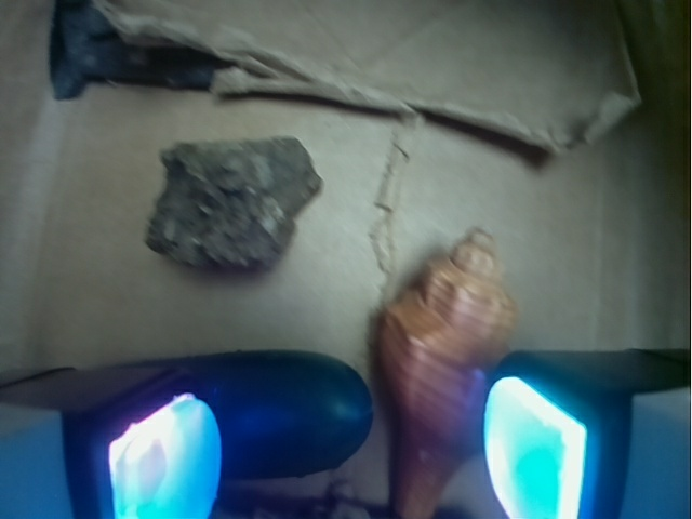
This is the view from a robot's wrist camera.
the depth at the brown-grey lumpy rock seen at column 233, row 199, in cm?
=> Approx. 6.7 centimetres
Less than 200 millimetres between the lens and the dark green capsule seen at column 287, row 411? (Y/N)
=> Y
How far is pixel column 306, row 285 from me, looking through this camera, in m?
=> Approx. 0.094 metres
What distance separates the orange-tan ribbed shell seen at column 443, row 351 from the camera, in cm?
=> Approx. 7.3 centimetres
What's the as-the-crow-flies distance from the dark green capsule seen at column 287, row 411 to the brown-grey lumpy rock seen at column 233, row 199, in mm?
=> Approx. 48 millimetres
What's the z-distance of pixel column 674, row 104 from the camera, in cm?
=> Approx. 9.4 centimetres
